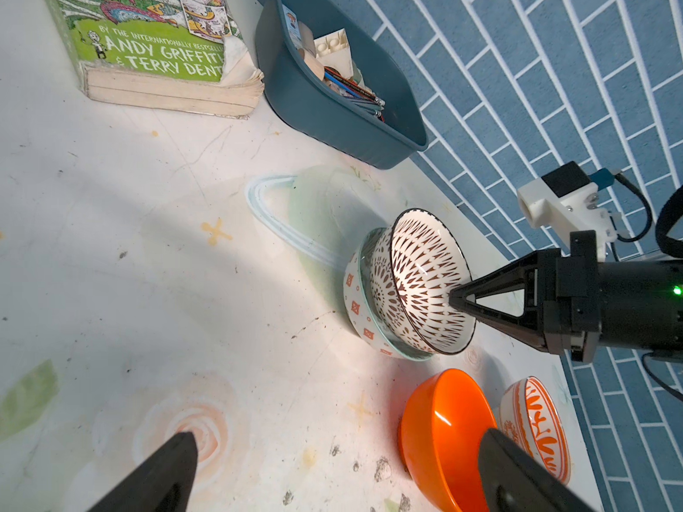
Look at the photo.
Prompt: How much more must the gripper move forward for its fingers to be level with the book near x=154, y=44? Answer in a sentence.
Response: Depth-wise, along the approach, the book near x=154, y=44 lies in front of the fingers by 193 mm.

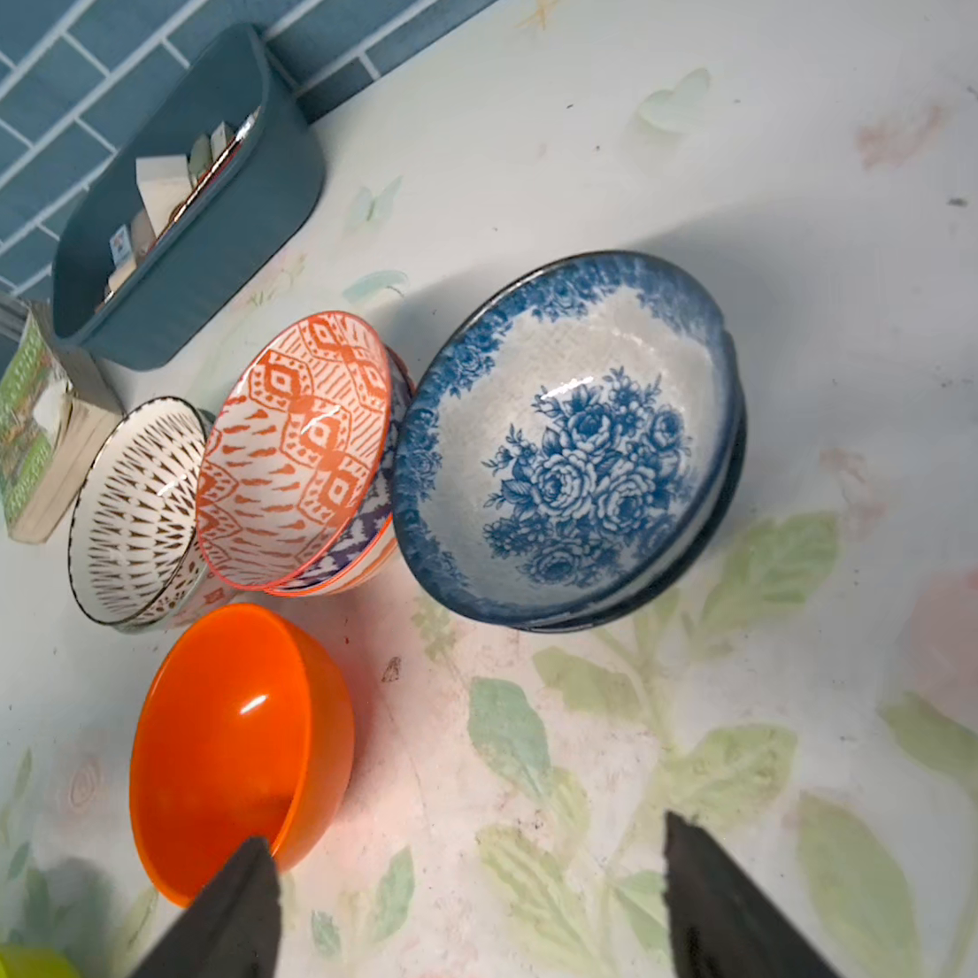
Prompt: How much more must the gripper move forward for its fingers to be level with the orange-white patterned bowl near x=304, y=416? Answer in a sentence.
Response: Depth-wise, along the approach, the orange-white patterned bowl near x=304, y=416 lies in front of the fingers by 234 mm.

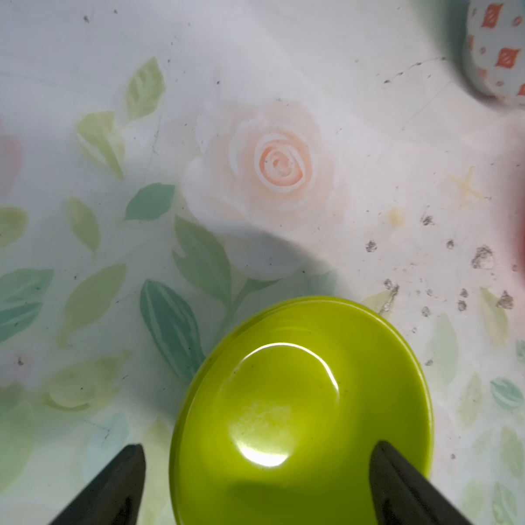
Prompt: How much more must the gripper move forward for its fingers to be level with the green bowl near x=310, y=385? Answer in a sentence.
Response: Depth-wise, along the approach, the green bowl near x=310, y=385 lies in front of the fingers by 54 mm.

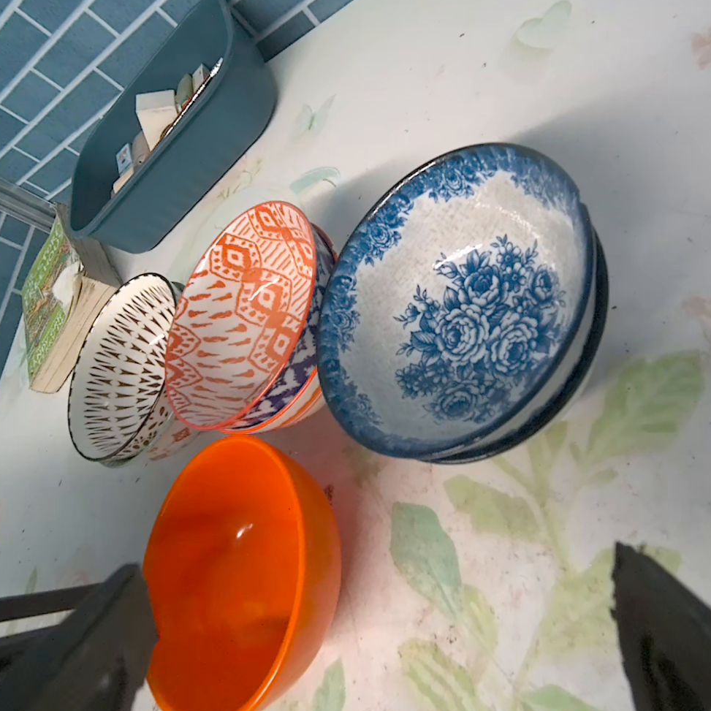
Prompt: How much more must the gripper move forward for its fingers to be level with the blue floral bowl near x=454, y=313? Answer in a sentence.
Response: Depth-wise, along the approach, the blue floral bowl near x=454, y=313 lies in front of the fingers by 145 mm.

